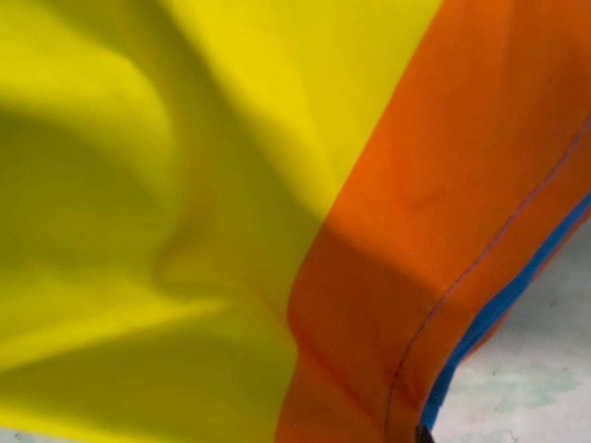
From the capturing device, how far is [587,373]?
0.092 metres

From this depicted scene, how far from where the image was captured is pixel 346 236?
94 mm

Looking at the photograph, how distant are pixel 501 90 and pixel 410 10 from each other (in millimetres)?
25

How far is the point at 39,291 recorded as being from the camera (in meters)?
0.117

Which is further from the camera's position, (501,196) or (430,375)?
(430,375)

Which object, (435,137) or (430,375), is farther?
(430,375)

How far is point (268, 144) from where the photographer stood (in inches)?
3.53

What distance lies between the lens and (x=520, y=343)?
9.5 cm

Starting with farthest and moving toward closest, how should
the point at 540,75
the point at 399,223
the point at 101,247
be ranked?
the point at 101,247
the point at 399,223
the point at 540,75

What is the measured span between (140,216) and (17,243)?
0.034m

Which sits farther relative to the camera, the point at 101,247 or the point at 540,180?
the point at 101,247

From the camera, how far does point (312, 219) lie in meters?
0.095

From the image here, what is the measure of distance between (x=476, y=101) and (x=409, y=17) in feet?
0.072

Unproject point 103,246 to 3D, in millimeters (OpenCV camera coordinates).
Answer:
(-47, 6, 108)

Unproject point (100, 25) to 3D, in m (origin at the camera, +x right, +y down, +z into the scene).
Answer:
(-0.039, -0.038, 0.090)

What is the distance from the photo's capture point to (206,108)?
3.55 inches

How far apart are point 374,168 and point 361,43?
0.025m

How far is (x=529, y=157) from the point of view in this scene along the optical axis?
7.4cm

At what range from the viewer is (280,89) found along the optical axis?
8.4 centimetres

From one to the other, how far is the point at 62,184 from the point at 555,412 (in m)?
0.155

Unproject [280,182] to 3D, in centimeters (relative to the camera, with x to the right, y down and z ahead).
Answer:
(-0.3, -0.9, 9.3)

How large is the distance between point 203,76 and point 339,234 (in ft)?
0.149

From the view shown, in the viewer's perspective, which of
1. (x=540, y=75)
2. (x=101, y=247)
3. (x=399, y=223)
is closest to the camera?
(x=540, y=75)
